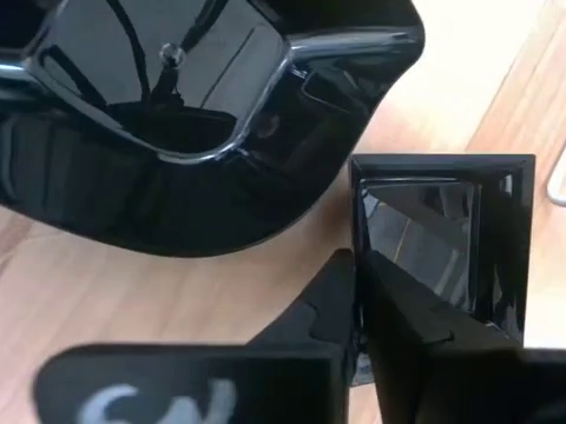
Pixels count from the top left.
Please give distance of the wavy-rimmed plate at <168, 118> from pixel <474, 104>.
(A) 18.3 centimeters
(B) 9.1 centimeters
(C) 73.4 centimeters
(D) 36.6 centimeters
(B)
Can you tell how far pixel <65, 328> is from the camera?
(A) 9.3 centimeters
(B) 13.8 centimeters
(A)
What is the depth value of the wavy-rimmed plate at <168, 118>?
(A) 20.8 centimeters
(B) 13.8 centimeters
(C) 9.2 centimeters
(C)
What distance separates the small square plate at <445, 236> from the camera?
(A) 11.3 centimeters
(B) 6.0 centimeters
(A)
Can you tell me whether pixel <159, 121> or pixel <506, 34> is closer to the camera?
(A) pixel <506, 34>
(B) pixel <159, 121>
(B)
In terms of distance to the camera, which is greater: pixel <83, 311> or pixel <474, 104>?
(A) pixel <83, 311>
(B) pixel <474, 104>
(B)
